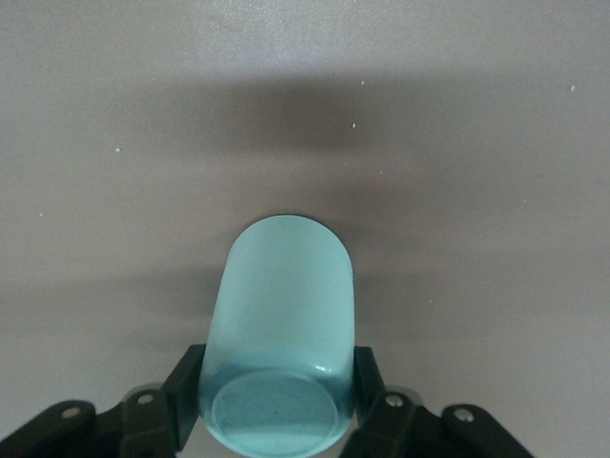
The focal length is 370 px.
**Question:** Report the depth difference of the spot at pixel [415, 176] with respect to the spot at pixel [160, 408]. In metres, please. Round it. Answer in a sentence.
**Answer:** Along the optical axis, the spot at pixel [415, 176] lies beyond the spot at pixel [160, 408] by 0.07 m.

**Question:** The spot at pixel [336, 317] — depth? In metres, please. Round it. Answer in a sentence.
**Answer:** The range from the camera to the spot at pixel [336, 317] is 0.14 m.

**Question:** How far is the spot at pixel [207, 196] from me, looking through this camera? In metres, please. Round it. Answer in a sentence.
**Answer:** The camera sees the spot at pixel [207, 196] at a depth of 0.18 m.

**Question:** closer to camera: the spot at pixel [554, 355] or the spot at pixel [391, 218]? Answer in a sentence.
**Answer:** From the camera's viewpoint, the closer of the spot at pixel [554, 355] and the spot at pixel [391, 218] is the spot at pixel [391, 218].

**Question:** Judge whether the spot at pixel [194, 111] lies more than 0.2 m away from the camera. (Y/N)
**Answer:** N

